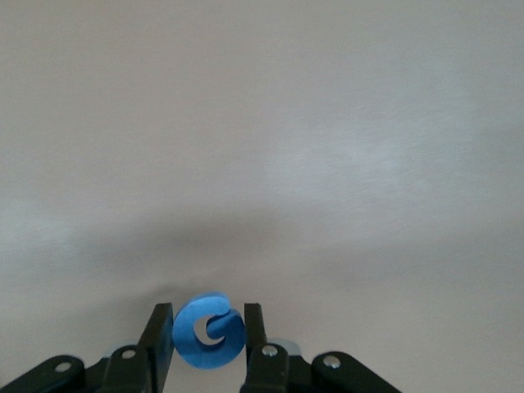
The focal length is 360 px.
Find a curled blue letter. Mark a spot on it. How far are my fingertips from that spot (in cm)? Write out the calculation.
Where the fingertips would meet: at (208, 320), depth: about 16.4 cm
Curled blue letter: at (226, 323), depth: about 15.6 cm
Forward = object depth - fingertip depth = 15.6 - 16.4 = -0.8 cm
Right of the fingertips: about 0.8 cm
Down from the fingertips: about -0.2 cm
Distance = sqrt(forward^2 + right^2 + down^2) = sqrt((-0.8)^2 + 0.8^2 + (-0.2)^2) = 1.1 cm
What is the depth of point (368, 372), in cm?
10.3
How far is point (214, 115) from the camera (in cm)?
25.6
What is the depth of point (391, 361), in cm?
23.8
